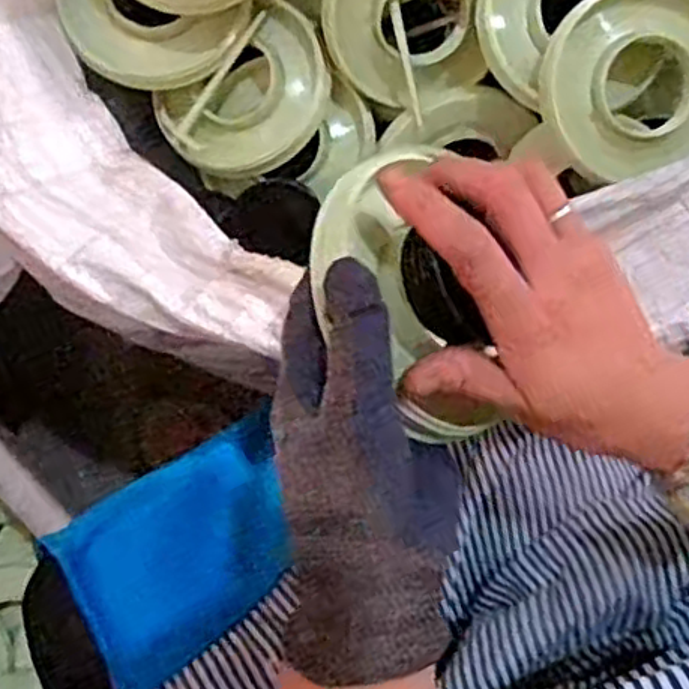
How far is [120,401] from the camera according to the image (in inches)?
36.58

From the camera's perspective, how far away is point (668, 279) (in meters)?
0.515

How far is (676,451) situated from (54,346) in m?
0.707

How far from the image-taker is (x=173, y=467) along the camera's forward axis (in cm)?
53.6

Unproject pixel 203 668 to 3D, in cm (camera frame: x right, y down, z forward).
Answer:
(-7.4, 16.9, 47.5)

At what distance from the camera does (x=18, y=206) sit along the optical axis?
1.719 feet

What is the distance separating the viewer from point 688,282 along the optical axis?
0.518 metres

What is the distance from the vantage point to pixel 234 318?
50.9 cm

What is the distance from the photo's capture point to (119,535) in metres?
0.487

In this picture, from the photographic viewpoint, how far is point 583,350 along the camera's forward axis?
0.362 meters

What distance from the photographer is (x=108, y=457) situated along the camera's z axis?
967 mm

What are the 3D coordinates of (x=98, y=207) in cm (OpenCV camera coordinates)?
(-15.5, -8.8, 55.5)

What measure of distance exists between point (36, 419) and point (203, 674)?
56.3cm

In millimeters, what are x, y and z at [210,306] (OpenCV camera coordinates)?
(-78, -24, 514)
